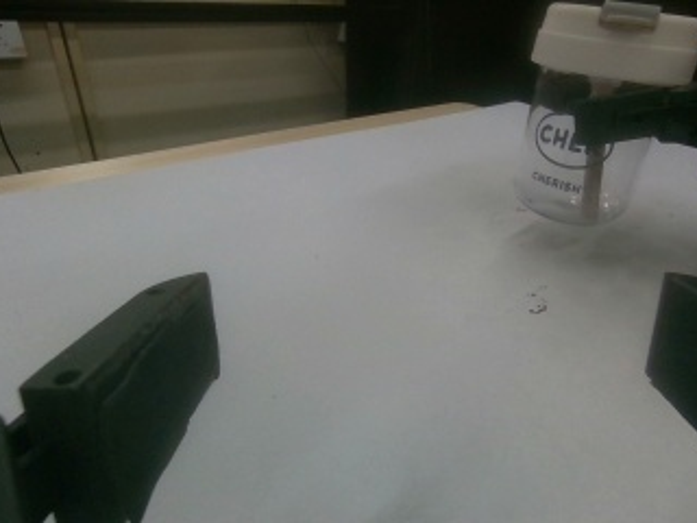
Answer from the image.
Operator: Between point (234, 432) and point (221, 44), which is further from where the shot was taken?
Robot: Point (221, 44).
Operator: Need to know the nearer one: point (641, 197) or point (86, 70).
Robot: Point (641, 197).
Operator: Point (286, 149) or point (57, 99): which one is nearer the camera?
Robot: Point (286, 149).
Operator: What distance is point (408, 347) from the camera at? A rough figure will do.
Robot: About 22 cm.
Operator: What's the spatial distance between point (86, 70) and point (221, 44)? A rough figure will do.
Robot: About 41 cm.
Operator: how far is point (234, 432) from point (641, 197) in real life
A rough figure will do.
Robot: About 38 cm.
